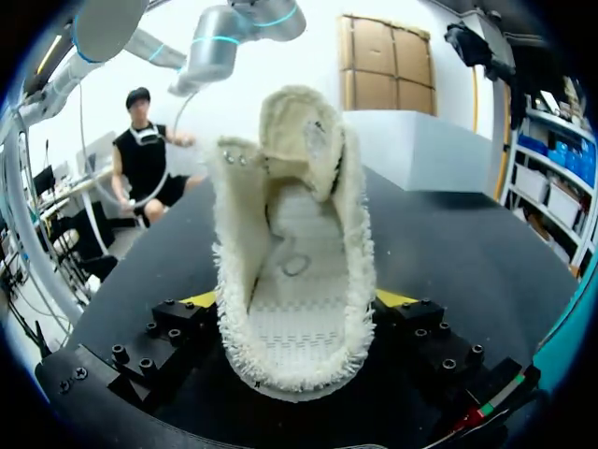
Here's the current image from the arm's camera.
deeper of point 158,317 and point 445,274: point 445,274
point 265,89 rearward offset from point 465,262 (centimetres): 105.5
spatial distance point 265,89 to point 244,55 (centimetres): 35.1
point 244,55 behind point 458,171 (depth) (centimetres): 74.3
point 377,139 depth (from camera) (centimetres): 38.8
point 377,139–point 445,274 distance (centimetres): 34.2
